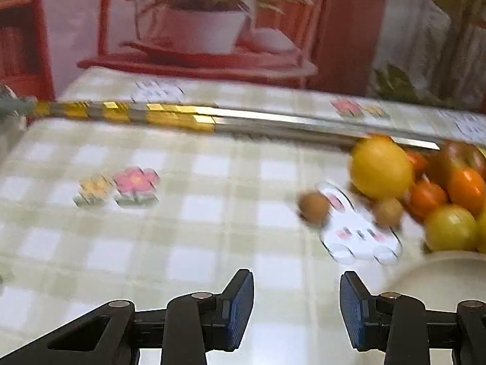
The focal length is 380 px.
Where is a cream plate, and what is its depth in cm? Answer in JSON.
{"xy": [448, 279], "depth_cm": 27.3}
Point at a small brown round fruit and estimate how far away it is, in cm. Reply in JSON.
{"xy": [314, 206], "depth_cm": 31.5}
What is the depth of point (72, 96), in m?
0.446
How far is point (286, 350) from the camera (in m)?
0.231
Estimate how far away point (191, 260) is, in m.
0.275
